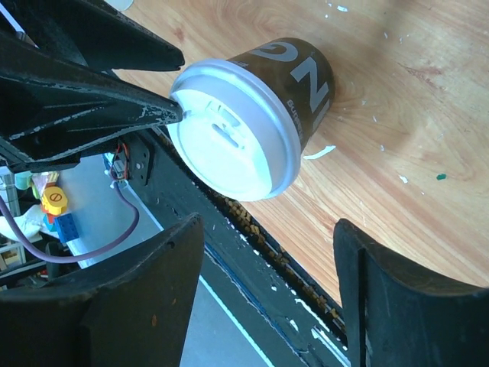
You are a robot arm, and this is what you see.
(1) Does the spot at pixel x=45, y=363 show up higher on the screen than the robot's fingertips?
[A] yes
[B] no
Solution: B
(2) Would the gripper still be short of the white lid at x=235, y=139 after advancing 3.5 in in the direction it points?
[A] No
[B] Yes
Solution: A
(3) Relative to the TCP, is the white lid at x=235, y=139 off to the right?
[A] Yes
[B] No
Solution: B
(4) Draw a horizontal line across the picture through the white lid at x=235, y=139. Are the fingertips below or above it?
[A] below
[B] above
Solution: A
